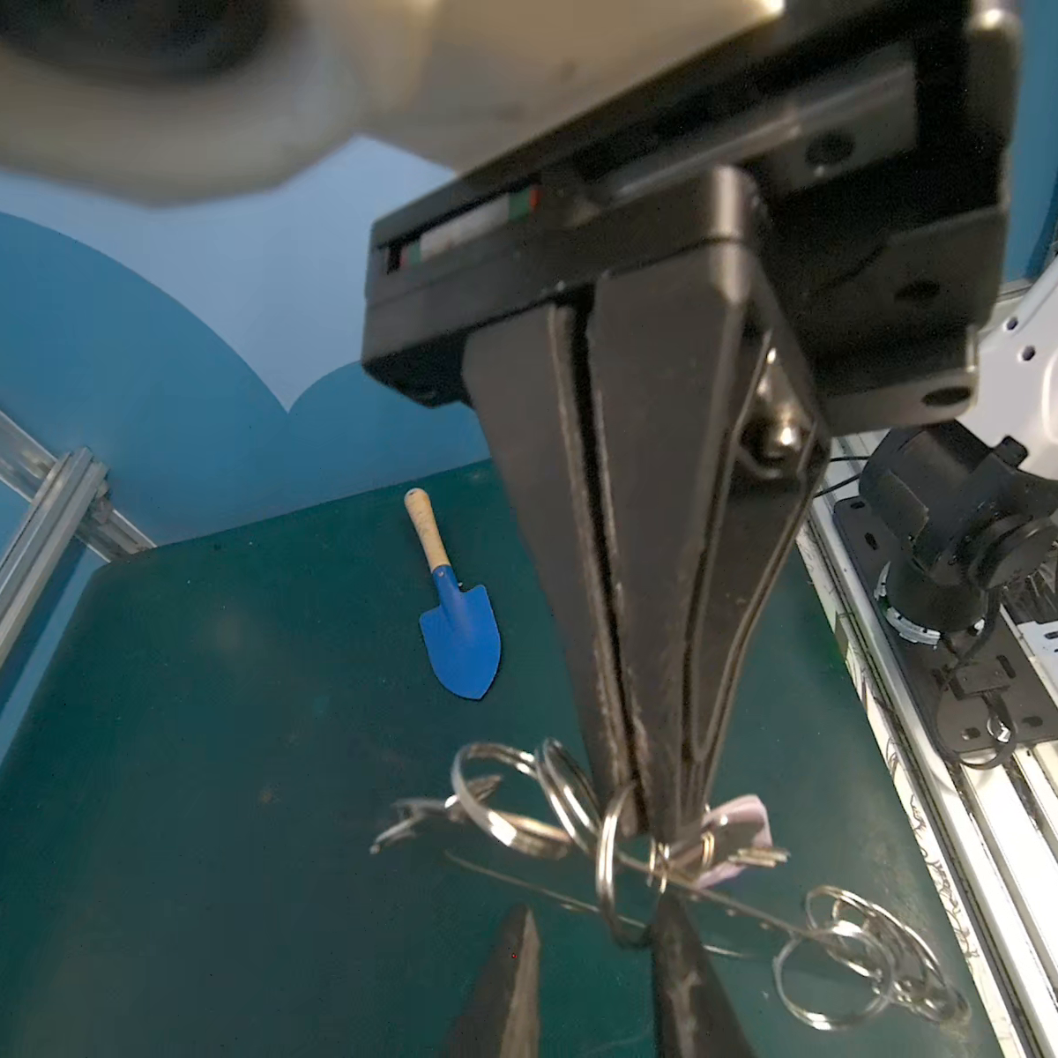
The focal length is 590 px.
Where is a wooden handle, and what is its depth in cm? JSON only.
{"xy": [416, 497], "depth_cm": 54.0}
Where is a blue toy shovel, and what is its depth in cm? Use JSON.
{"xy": [463, 637], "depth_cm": 47.7}
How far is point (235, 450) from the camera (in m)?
0.603
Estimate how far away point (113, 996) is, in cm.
38.3
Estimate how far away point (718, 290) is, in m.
0.077
